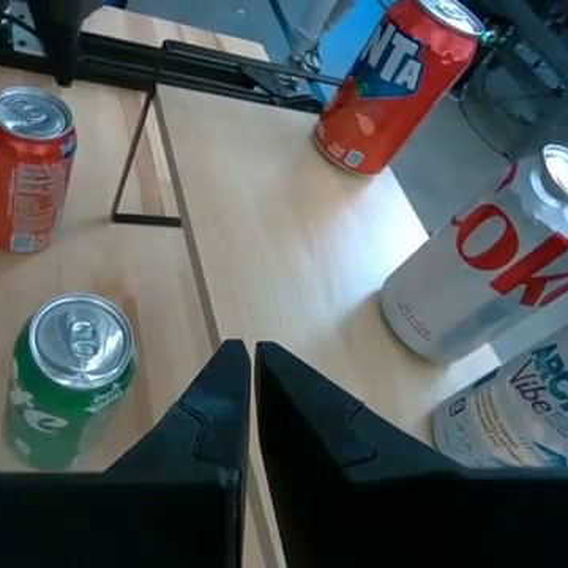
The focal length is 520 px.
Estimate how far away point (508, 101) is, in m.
3.30
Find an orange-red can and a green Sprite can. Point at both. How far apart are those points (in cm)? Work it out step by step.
Orange-red can: pixel (414, 60), depth ≈ 32.2 cm
Green Sprite can: pixel (74, 352), depth ≈ 25.5 cm
Difference across the image ≈ 26.2 cm
Depth difference = 32.2 − 25.5 = 6.7 cm
Distance = √(difference across the image² + depth difference²) = √(26.2² + 6.7²) = 27.0 cm
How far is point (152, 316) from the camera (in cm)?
43.2
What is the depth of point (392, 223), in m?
0.38
